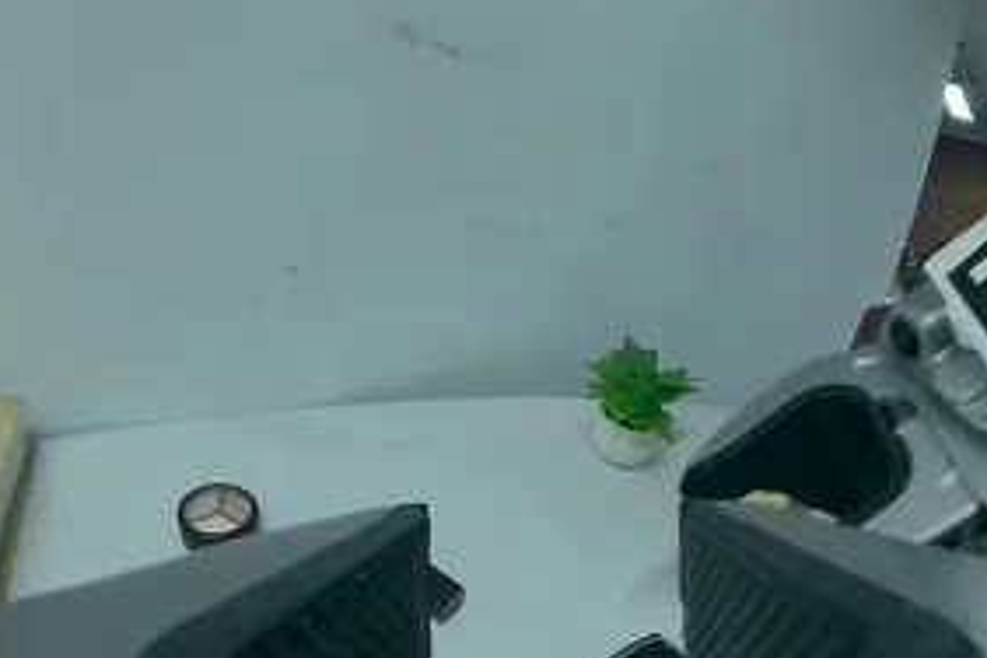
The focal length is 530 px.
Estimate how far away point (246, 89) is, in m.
0.32
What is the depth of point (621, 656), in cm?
24.3
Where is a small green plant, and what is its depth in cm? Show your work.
Pixel: (635, 386)
Endpoints: (590, 365), (671, 405)
Span in pixels = sqrt((671 - 590)^2 + (405 - 365)^2) = 90 px
Actual span ≈ 8.0 cm
Distance = focal length * actual span / span in pixels = 530 * 8.0 / 90 = 47.1 cm
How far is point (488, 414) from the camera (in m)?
0.49
